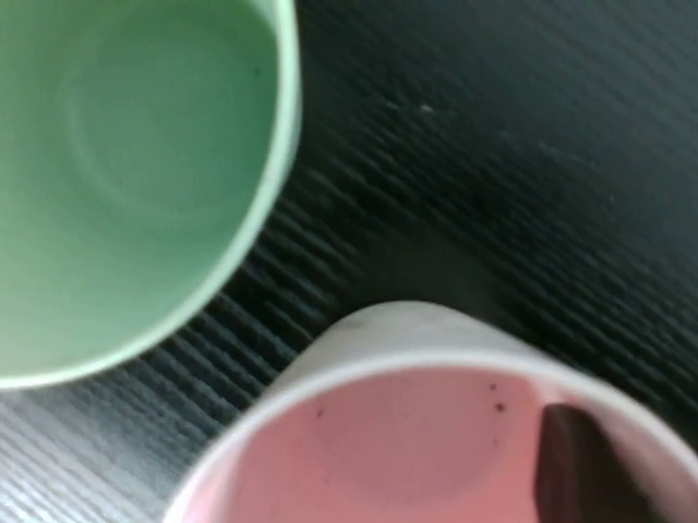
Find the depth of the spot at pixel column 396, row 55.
roughly 17.0 cm

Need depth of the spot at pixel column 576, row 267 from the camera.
roughly 17.6 cm

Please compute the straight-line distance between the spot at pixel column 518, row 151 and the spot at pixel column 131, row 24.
roughly 10.6 cm

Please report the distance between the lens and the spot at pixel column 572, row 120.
roughly 17.1 cm

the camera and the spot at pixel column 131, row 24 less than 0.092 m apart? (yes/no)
no

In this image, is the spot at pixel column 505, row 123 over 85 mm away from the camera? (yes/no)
yes

